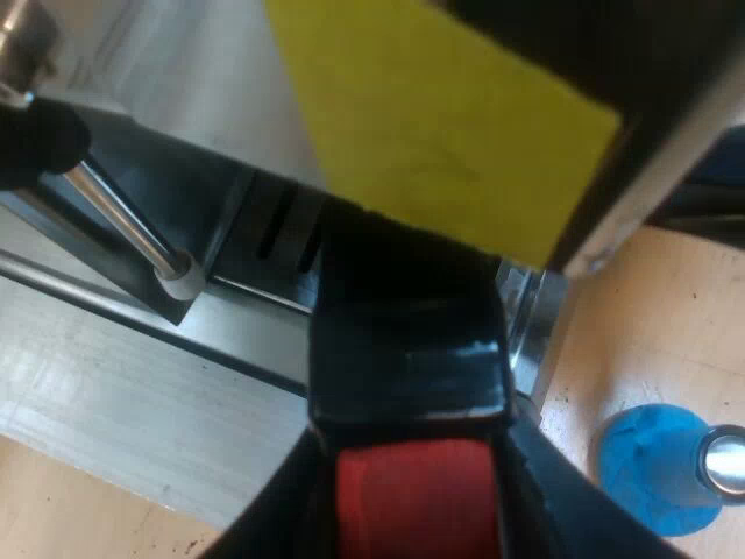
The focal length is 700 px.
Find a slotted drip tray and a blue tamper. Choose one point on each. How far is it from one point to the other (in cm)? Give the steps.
Slotted drip tray: at (279, 227), depth ≈ 25.8 cm
Blue tamper: at (658, 466), depth ≈ 25.4 cm
Gap across the image ≈ 16.1 cm
Depth gap = 25.8 − 25.4 = 0.4 cm
Straight-line distance = √(gap across the image² + depth gap²) = √(16.1² + 0.4²) = 16.1 cm
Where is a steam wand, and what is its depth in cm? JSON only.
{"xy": [116, 221], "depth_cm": 17.9}
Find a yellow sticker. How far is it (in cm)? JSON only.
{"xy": [454, 128], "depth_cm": 5.7}
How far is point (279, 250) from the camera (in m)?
0.26
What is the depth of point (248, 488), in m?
0.24
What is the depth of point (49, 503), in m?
0.29
